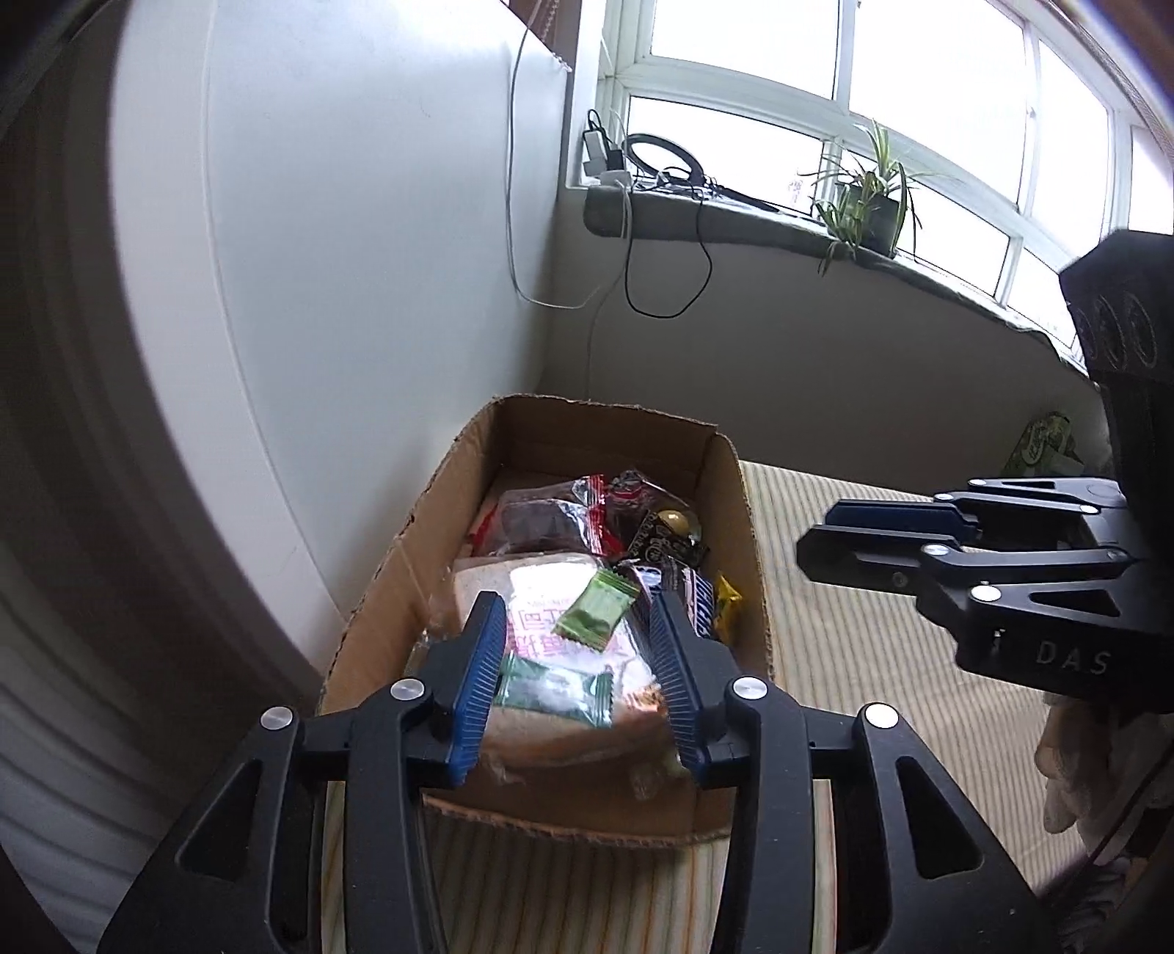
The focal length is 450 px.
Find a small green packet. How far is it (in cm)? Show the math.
Location: (588, 621)
Opposite edges: (578, 597), (618, 622)
Size in pixels = sqrt((618 - 578)^2 + (622 - 597)^2) = 47 px
True size ≈ 2.2 cm
Distance from the camera = focal length * true size / size in pixels = 450 * 2.2 / 47 = 21.1 cm
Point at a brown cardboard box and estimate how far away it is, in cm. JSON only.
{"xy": [560, 439], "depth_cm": 33.0}
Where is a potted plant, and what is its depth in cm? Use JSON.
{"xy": [870, 207], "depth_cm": 51.1}
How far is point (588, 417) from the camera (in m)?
0.319
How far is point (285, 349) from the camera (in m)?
0.143
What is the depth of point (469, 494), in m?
0.288
